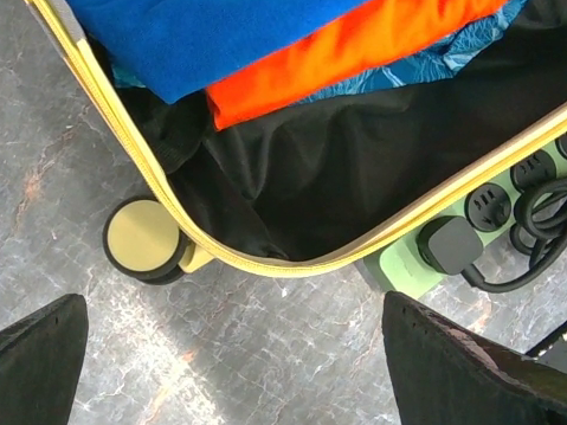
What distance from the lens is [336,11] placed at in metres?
0.31

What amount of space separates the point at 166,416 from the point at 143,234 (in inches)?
5.82

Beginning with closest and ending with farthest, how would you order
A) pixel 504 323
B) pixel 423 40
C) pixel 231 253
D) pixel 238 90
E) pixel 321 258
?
pixel 231 253
pixel 321 258
pixel 238 90
pixel 423 40
pixel 504 323

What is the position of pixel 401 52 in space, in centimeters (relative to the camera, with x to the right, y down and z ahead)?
(7.5, -10.2, 33.9)

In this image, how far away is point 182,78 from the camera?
0.996ft

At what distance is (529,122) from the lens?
1.060 ft

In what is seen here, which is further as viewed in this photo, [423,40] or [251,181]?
[251,181]

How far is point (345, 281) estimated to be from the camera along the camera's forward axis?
40.0 cm

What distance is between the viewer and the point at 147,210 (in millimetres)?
322

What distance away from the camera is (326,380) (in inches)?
15.57

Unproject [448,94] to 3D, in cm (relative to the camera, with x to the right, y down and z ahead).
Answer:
(11.8, -8.5, 38.7)

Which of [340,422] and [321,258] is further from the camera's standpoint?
[340,422]

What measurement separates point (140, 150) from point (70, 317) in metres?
0.14

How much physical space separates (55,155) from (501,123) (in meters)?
0.30

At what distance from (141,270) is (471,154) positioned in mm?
215

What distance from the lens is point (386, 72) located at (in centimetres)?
38.1

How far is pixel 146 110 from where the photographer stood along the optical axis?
13.14 inches

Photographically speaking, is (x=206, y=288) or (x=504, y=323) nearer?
(x=206, y=288)

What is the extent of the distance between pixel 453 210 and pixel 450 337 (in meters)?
0.30

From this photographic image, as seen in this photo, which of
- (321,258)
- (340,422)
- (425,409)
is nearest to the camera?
(425,409)

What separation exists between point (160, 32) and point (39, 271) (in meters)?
0.19

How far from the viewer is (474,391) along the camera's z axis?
0.09m

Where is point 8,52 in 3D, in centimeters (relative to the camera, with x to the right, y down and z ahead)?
(-19.6, -11.4, 35.3)
